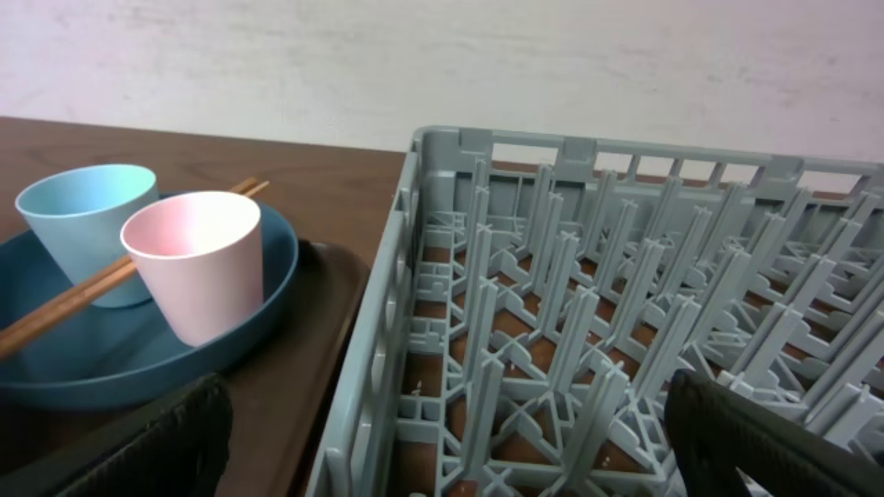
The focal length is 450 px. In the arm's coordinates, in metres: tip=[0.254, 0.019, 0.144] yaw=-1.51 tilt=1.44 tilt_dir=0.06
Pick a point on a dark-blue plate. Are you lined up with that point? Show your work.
Dark-blue plate: at (108, 359)
Going straight down, the gripper lands: below the picture
Offset right in the picture ≈ -0.205 m
Offset up in the picture ≈ 0.137 m
Picture right, in the arm's axes = (cos(yaw), sin(yaw)) = (cos(-1.51), sin(-1.51)) = (0.061, -0.998)
Picture up, in the arm's axes = (-sin(yaw), cos(yaw)) = (0.998, 0.061)
Move = offset right × picture right + offset up × picture up = -0.205 × (0.061, -0.998) + 0.137 × (0.998, 0.061) = (0.124, 0.213) m
Goal = tip + move = (0.254, 0.019) + (0.124, 0.213) = (0.378, 0.232) m
Length of the move = √(0.124² + 0.213²) = 0.246 m
Lined up (within 0.02 m)? 0.246 ≥ 0.02, so no
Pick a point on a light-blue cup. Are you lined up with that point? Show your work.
Light-blue cup: at (112, 191)
Going straight down, the gripper lands: below the picture
Offset right in the picture ≈ -0.234 m
Offset up in the picture ≈ 0.229 m
Picture right, in the arm's axes = (cos(yaw), sin(yaw)) = (cos(-1.51), sin(-1.51)) = (0.061, -0.998)
Picture up, in the arm's axes = (-sin(yaw), cos(yaw)) = (0.998, 0.061)
Move = offset right × picture right + offset up × picture up = -0.234 × (0.061, -0.998) + 0.229 × (0.998, 0.061) = (0.214, 0.248) m
Goal = tip + move = (0.254, 0.019) + (0.214, 0.248) = (0.468, 0.267) m
Length of the move = √(0.214² + 0.248²) = 0.328 m
Lined up (within 0.02 m)? 0.328 ≥ 0.02, so no
